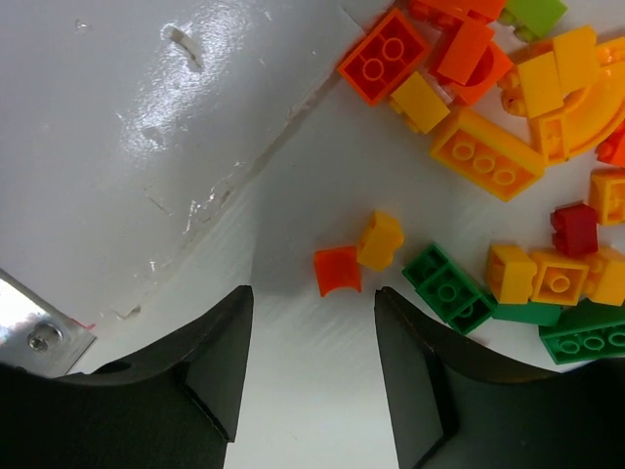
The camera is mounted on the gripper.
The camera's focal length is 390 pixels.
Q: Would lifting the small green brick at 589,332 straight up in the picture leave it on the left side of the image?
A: No.
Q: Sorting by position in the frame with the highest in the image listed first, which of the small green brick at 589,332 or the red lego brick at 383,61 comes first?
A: The red lego brick.
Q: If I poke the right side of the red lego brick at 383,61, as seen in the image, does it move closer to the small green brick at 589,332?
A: No.
